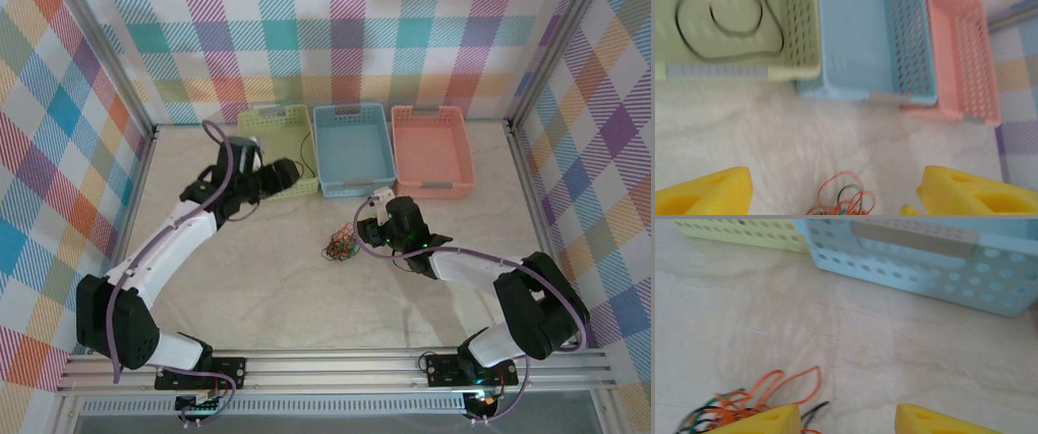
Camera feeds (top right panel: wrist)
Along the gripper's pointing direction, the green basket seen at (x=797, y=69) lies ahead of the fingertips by 16.2 centimetres.
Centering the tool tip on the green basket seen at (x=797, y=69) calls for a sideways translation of 3.7 centimetres to the left.
